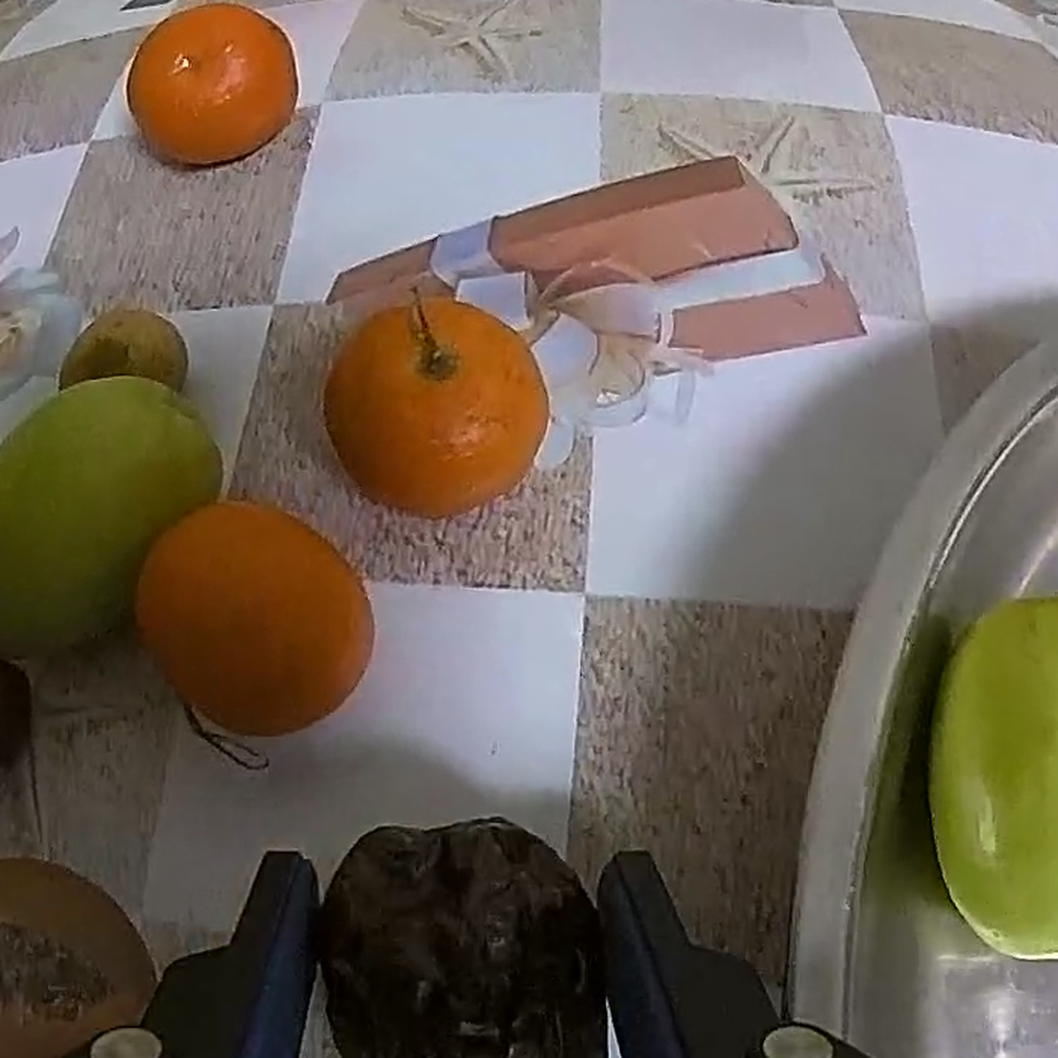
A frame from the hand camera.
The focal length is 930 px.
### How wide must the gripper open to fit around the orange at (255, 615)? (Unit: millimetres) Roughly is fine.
Somewhere near 31 millimetres.

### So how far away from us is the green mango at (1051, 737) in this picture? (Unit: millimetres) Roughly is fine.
Estimated at 101 millimetres.

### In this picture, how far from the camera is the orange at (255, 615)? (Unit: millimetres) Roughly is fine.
Close to 126 millimetres.

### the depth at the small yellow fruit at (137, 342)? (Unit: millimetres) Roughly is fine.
About 161 millimetres from the camera.

